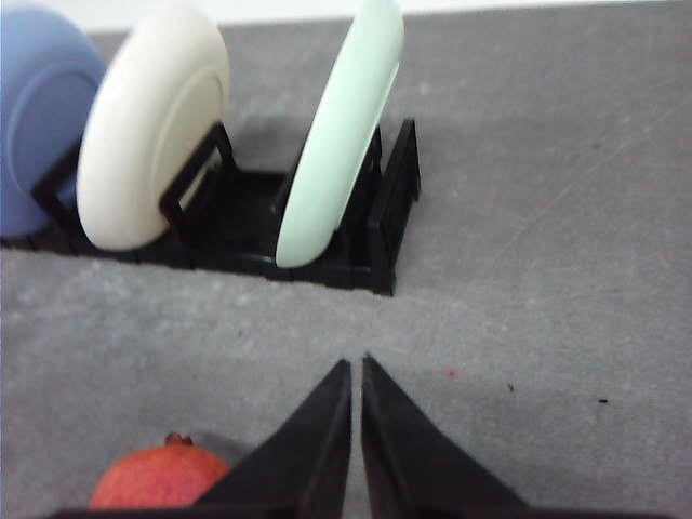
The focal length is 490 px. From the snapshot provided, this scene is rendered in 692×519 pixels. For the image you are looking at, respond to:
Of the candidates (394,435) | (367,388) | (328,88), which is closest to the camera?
(394,435)

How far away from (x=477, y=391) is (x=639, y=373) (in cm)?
9.9

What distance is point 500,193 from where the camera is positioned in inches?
16.64

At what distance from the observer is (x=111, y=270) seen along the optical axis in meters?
0.436

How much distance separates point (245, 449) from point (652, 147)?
16.19 inches

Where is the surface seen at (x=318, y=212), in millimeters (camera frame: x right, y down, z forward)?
(-21, -26, 279)

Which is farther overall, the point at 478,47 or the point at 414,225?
the point at 478,47

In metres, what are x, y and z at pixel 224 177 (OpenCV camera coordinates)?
(-0.123, -0.076, 0.461)

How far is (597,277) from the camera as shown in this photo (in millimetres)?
352

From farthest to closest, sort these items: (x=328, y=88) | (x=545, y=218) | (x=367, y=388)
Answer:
(x=545, y=218) > (x=328, y=88) > (x=367, y=388)

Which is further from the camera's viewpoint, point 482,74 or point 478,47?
point 478,47

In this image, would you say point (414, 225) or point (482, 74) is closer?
point (414, 225)

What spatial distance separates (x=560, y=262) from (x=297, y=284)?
0.663ft

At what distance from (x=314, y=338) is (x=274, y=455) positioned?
279 millimetres

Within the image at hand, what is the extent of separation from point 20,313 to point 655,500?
48.0 centimetres

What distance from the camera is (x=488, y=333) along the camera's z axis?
0.338 meters

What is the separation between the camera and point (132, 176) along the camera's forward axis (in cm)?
32.1

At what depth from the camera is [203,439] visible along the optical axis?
1.053 feet

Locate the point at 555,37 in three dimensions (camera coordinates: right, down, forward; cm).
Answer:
(23.1, -25.5, 56.8)

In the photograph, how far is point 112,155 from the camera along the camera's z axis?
0.998 ft

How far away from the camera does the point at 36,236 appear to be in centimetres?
45.4

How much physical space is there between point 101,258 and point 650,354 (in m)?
0.445

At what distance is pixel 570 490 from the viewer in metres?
0.268
